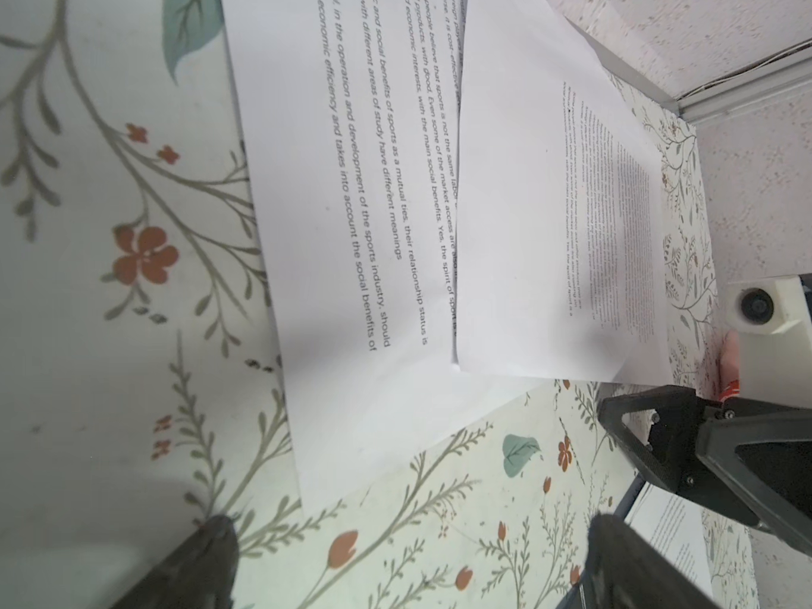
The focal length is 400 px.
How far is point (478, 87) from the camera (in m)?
0.183
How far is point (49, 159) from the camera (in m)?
0.080
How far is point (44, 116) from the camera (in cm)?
8.0
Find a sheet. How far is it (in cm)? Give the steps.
Location: (561, 294)
Opposite edges: (563, 377), (566, 22)
Size in pixels = √((566 - 563)² + (377 - 22)²) = 355 px
True size ≈ 21.5 cm
Distance from the camera = focal length · true size / size in pixels = 400 · 21.5 / 355 = 24.2 cm
